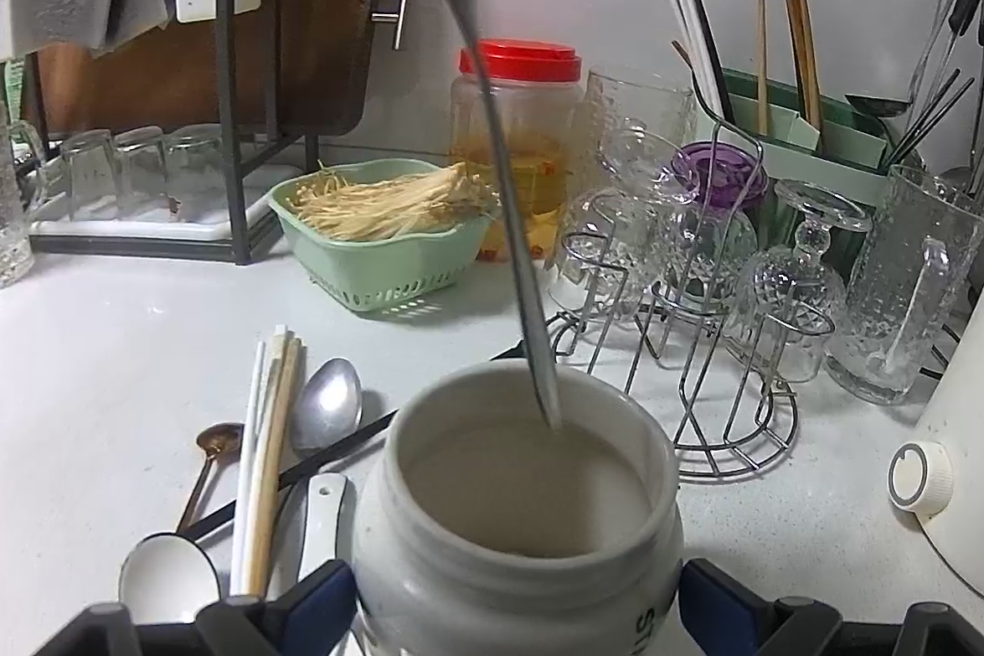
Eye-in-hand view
In camera coordinates, the steel spoon at (327, 414) has a depth of 294 mm.
The steel spoon at (327, 414) measures 41 mm across.
The white ceramic spoon at (170, 571) sits 221 mm from the camera.
From where the picture was taken, the white desk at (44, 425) is about 287 mm away.
The depth of the small brown spoon at (217, 440) is 293 mm.
